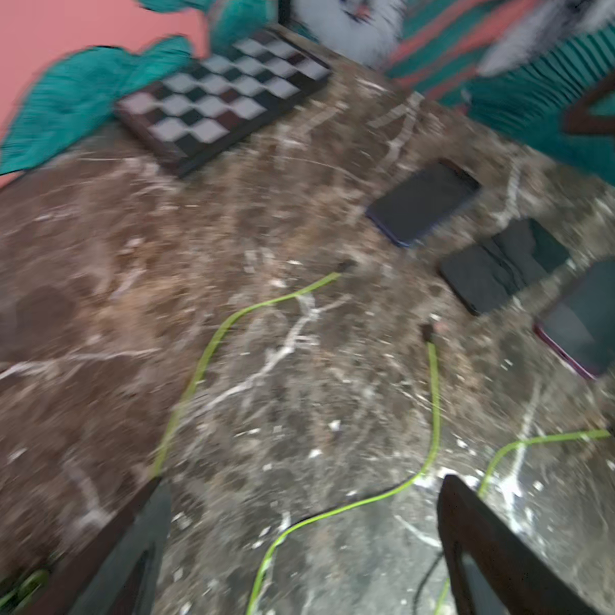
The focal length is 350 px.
- How wide is the dark phone at pixel (x=438, y=188), for grasping purposes, in centimeters? A rough figure will do. Leave out the unit.
= 7
- Distance of the dark phone at pixel (x=438, y=188) from the lens, in centimeters? A rough figure will do. Leave out the unit.
= 43
